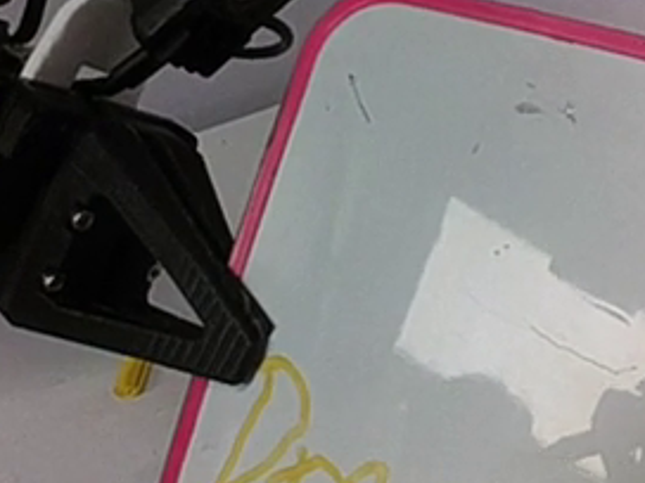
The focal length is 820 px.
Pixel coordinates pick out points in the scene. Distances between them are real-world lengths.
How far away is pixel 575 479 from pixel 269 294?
0.315ft

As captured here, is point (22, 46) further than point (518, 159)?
Yes

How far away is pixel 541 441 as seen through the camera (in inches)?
7.24

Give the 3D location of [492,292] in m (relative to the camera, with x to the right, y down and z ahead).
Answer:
(0.041, 0.013, 0.194)

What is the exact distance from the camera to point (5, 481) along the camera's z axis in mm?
408

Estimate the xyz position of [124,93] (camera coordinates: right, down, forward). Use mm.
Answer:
(-68, -50, 271)

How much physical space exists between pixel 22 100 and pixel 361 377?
0.395 ft

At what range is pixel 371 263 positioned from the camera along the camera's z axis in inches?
8.30

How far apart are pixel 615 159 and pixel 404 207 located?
0.055 m

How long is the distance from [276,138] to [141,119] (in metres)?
0.065

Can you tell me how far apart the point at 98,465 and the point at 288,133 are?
0.880 ft

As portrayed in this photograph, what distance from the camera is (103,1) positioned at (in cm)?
24.0

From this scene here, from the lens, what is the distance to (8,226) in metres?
0.236

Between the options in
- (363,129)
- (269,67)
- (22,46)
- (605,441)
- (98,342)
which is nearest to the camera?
(605,441)

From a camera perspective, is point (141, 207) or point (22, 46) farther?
point (22, 46)

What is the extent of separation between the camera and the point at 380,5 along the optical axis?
213 millimetres

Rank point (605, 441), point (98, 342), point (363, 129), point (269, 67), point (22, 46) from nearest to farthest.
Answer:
point (605, 441)
point (363, 129)
point (98, 342)
point (22, 46)
point (269, 67)

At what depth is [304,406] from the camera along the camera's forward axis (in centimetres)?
21.8

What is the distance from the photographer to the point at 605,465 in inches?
6.90

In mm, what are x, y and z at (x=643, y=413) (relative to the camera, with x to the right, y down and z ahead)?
(72, 40, 172)

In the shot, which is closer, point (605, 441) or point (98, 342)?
point (605, 441)

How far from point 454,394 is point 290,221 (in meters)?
0.065

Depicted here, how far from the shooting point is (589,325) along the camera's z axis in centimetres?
18.1
